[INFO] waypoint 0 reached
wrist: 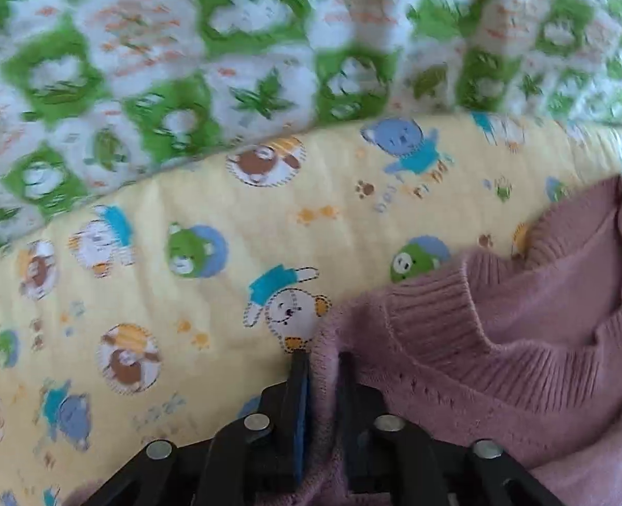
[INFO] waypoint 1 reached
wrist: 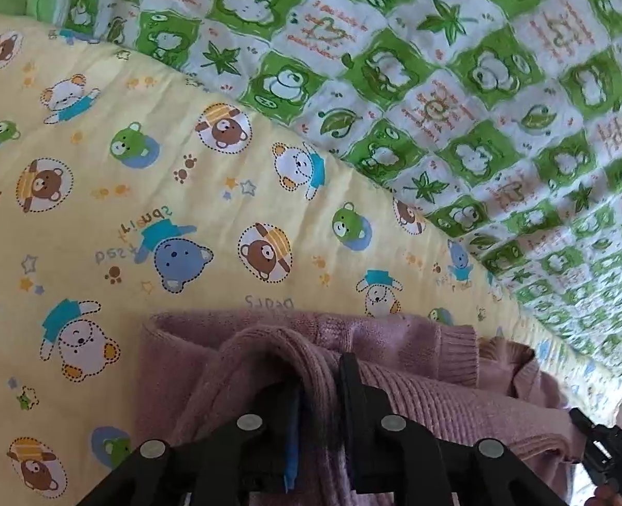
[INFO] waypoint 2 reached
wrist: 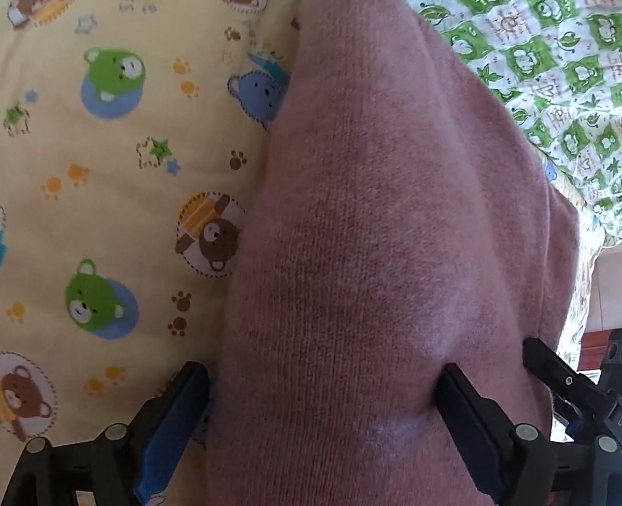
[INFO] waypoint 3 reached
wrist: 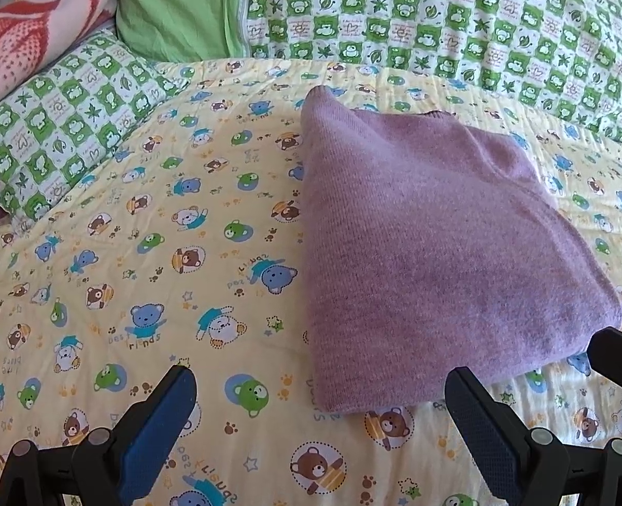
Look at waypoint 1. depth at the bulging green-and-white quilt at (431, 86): 6.5 in
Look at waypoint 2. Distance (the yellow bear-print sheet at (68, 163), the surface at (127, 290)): 1.8 in
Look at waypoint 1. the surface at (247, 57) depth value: 6.5 in
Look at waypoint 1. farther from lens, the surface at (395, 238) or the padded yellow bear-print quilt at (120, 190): The surface at (395, 238)
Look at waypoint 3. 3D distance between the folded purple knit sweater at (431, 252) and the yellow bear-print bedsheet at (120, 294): 10.2 in
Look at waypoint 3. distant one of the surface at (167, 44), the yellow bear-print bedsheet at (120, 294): The surface at (167, 44)
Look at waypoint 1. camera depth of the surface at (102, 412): 4.2 in
